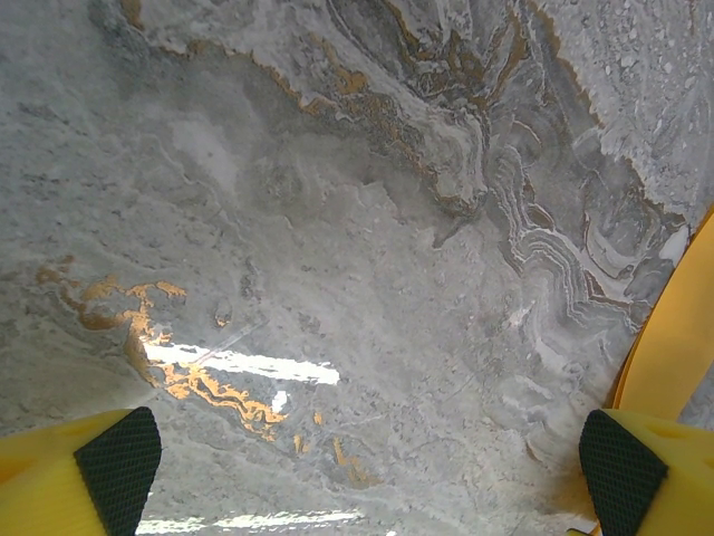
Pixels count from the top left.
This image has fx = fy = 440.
Please tell me the depth of point (x=187, y=465) as seen from the camera. Use centimetres. Roughly is fine. Don't use digits. -> twelve centimetres
Measure point (x=482, y=154) to point (x=378, y=63), straight line. Use centimetres. Roughly is fine. Don't use digits. -> four centimetres
Point (x=291, y=513) is how far from point (x=34, y=296)? Use centimetres. Roughly is fine. Don't use digits. -> ten centimetres
From where this photo was taken, how far away is point (x=378, y=63)? Use centimetres. Roughly is fine. Don't use digits. -> ten centimetres
please estimate depth for point (x=291, y=513)
Use centimetres. Roughly is fine. Don't use digits. -> fourteen centimetres
Between point (x=187, y=465) and point (x=556, y=78), what's the distance? Use centimetres. Roughly is fine. Don't use digits. -> fifteen centimetres
How far into the scene is point (x=482, y=154), counting from the camera? Use centimetres. Roughly is fine. Don't use digits. -> twelve centimetres
Compute the depth of point (x=503, y=364) in camera coordinates. Use centimetres. Roughly is fine. Don't use digits. -> seventeen centimetres
